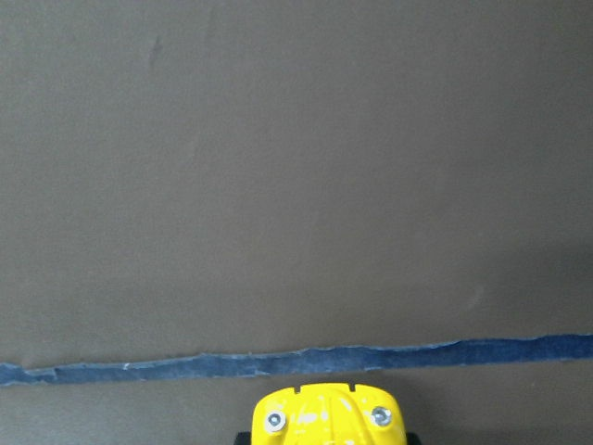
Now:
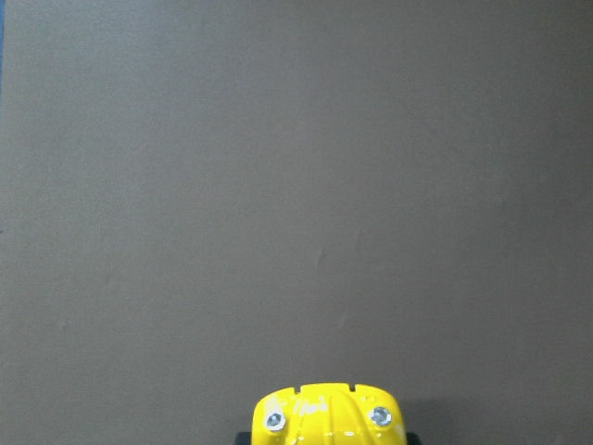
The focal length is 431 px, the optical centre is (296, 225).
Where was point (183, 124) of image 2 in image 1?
out of view
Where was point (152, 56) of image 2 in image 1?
out of view
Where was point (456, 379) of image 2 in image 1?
[349, 224]
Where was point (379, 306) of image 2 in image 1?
[245, 126]
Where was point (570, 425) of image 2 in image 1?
[495, 280]
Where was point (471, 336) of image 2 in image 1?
[374, 167]
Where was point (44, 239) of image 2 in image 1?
out of view
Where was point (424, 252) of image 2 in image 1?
[313, 43]
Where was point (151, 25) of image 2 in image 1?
out of view
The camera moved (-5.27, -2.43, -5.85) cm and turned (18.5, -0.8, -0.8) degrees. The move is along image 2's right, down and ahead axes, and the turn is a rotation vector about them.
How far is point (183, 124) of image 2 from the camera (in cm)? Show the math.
In image 1: out of view, so can't triangulate
Estimated depth ≈ 21.6 cm
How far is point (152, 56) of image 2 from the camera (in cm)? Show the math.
In image 1: out of view, so can't triangulate
Estimated depth ≈ 22.2 cm
